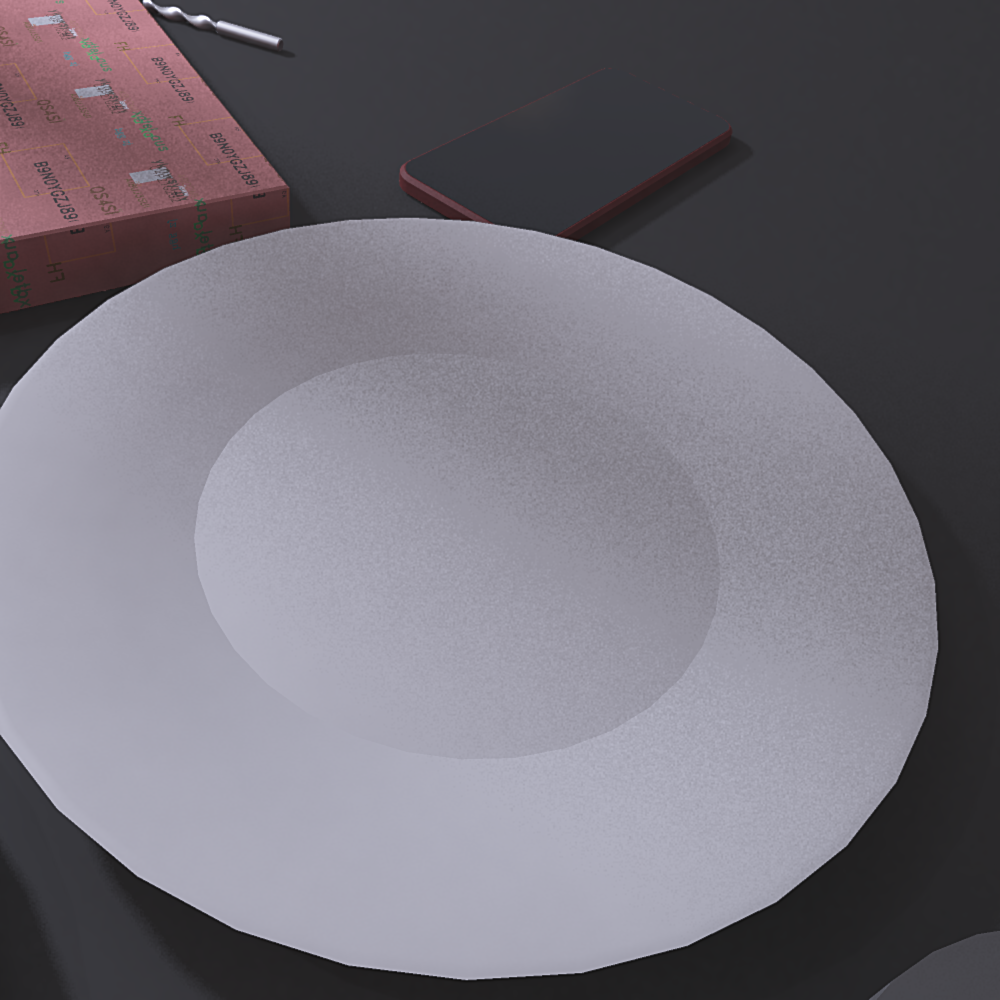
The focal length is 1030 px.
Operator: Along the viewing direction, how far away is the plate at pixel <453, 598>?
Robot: About 0.268 m from the camera.
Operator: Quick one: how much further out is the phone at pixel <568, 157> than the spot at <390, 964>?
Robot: Around 0.230 m, I think.
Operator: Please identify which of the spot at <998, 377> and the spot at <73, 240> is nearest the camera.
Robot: Looks like the spot at <73, 240>.
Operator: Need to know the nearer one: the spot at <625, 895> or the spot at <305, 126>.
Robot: The spot at <625, 895> is closer.
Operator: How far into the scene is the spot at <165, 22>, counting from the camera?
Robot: Depth: 0.471 m.
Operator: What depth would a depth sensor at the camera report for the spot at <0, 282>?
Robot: 0.317 m.
